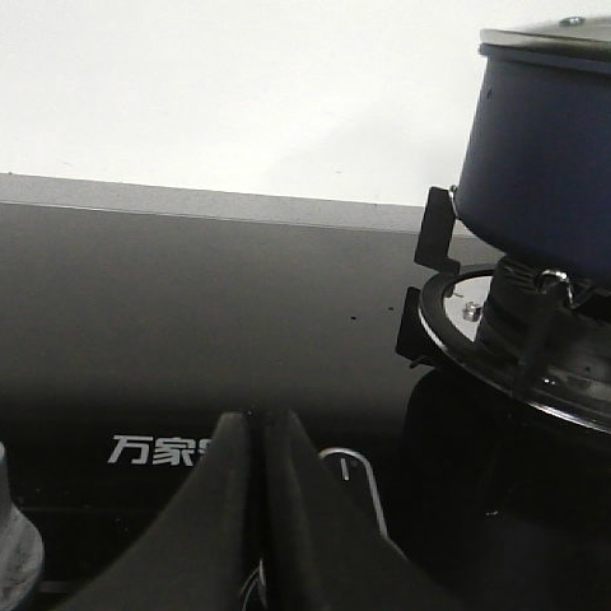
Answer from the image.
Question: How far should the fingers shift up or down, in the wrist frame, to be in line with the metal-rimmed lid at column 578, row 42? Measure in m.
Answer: 0.072 m up

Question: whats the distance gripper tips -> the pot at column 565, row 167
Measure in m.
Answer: 0.199 m

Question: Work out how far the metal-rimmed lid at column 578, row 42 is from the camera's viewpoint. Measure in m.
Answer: 0.237 m

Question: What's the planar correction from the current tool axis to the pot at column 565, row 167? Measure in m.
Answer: 0.124 m right / 0.026 m up

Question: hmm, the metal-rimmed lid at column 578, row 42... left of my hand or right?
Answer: Right

